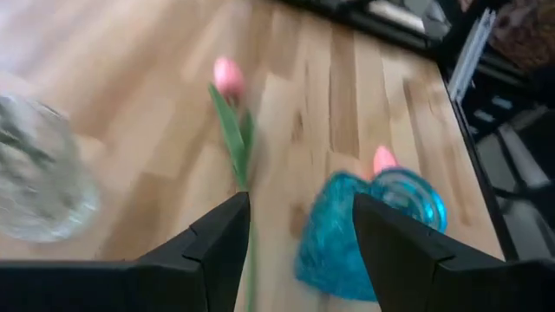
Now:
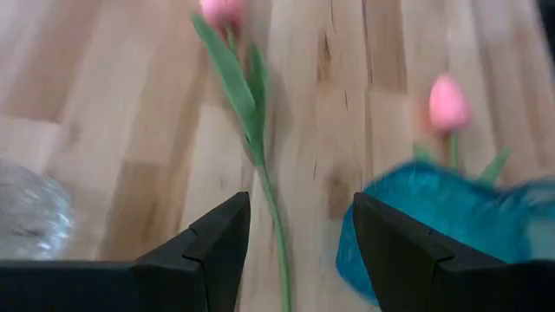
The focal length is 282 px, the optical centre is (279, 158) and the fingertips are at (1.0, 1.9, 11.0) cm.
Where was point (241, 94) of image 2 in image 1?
[235, 137]
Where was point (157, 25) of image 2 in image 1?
[183, 88]
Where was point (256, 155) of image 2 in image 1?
[239, 182]
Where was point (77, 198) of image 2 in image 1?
[100, 191]
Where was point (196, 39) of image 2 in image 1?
[208, 99]
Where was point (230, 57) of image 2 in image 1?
[230, 113]
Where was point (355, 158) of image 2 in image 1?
[315, 193]
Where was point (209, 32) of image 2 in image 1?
[218, 96]
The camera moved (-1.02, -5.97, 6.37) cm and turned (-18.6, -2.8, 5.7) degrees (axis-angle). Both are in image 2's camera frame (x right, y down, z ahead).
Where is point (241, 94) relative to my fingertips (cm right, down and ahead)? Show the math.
In image 1: (235, 137)
Lens distortion: small
With the camera's turn undone = (235, 137) rotated by (18.6, 2.8, -5.7) degrees = (239, 44)
Parallax in y = 44 − 94 = -50 px
Pixels from centre = 44 − 158 = -114 px
Depth = (focal length × move down − pixels from centre × move ahead) ÷ parallax = (282 × (-5.97) − (-114) × 6.37) ÷ (-50) = (-1683.54 − (-726.18)) ÷ (-50) = -957.36 ÷ (-50) = 19.1 cm
Right of the camera = (x − centre x) × depth ÷ focal length = (241 − 279) × 19.1 ÷ 282 = -2.6 cm
Down from the camera = (y − centre y) × depth ÷ focal length = (94 − 158) × 19.1 ÷ 282 = -4.3 cm
From the fingertips = (right, down, depth) − fingertips = (-2.6, -4.3, 19.1) − (1.0, 1.9, 11.0) = (-3.6, -6.2, 8.1) cm
Would closing now pinch that exact spot? no
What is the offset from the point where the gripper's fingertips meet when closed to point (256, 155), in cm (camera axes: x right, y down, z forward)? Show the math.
In image 1: (239, 182)
Lens distortion: small
With the camera's turn undone = (239, 182) rotated by (18.6, 2.8, -5.7) degrees = (250, 93)
Parallax in y = 93 − 155 = -62 px
Pixels from centre = 93 − 158 = -65 px
Depth = (focal length × move down − pixels from centre × move ahead) ÷ parallax = (282 × (-5.97) − (-65) × 6.37) ÷ (-62) = (-1683.54 − (-414.05)) ÷ (-62) = -1269.49 ÷ (-62) = 20.5 cm
Right of the camera = (x − centre x) × depth ÷ focal length = (256 − 279) × 20.5 ÷ 282 = -1.7 cm
Down from the camera = (y − centre y) × depth ÷ focal length = (155 − 158) × 20.5 ÷ 282 = -0.2 cm
From the fingertips = (right, down, depth) − fingertips = (-1.7, -0.2, 20.5) − (1.0, 1.9, 11.0) = (-2.7, -2.1, 9.5) cm
Would closing now pinch that exact spot? no
